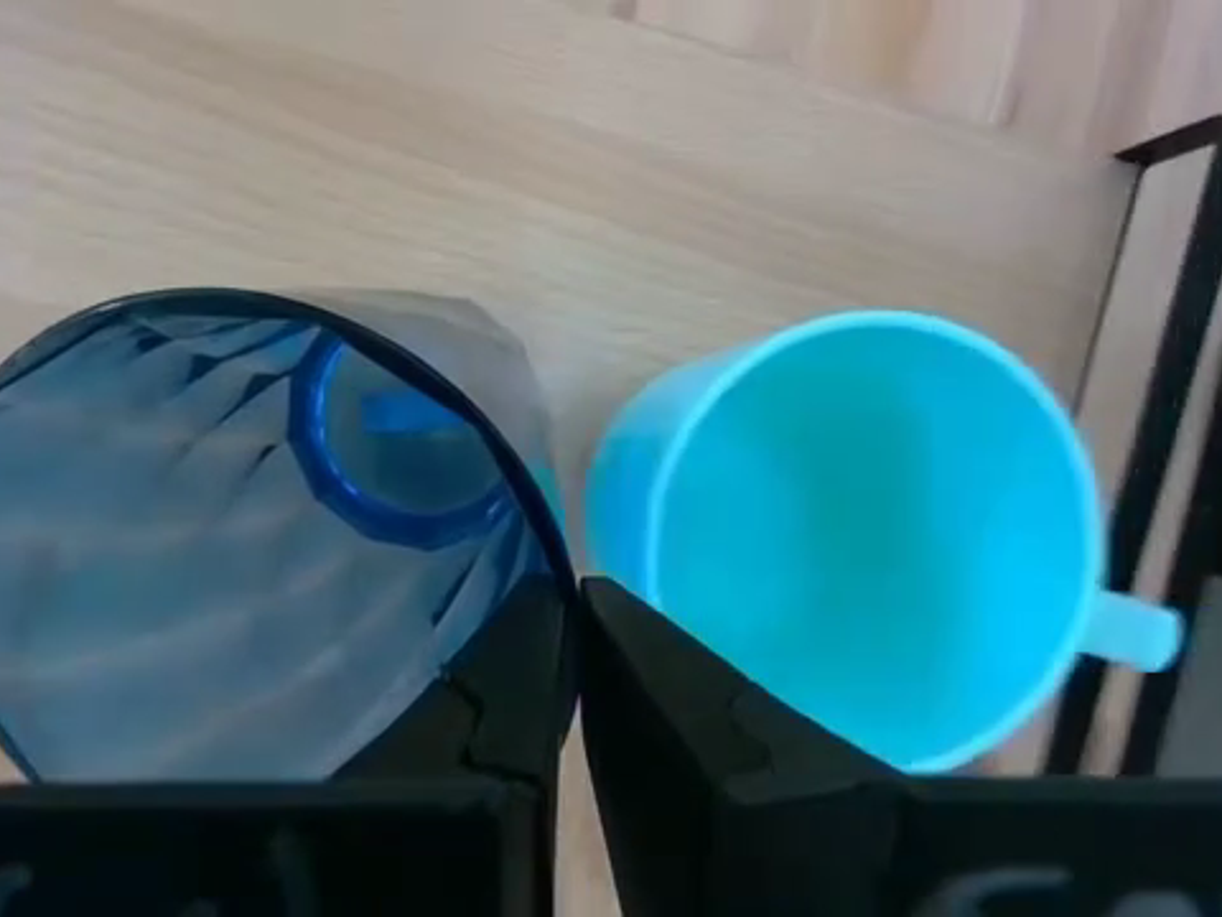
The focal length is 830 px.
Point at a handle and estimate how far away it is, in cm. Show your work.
Location: (1136, 632)
Opposite edges: (1124, 662), (1144, 602)
Size in the image = √((1144 - 1124)² + (662 - 602)²) = 63 px
Physical size ≈ 1.3 cm
Depth = focal length × physical size / size in the image = 830 × 1.3 / 63 = 17.1 cm
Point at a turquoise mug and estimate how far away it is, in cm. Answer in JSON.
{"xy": [843, 500], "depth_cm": 20.1}
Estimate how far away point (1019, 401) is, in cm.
15.2
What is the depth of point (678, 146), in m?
0.232
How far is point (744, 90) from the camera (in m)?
0.233
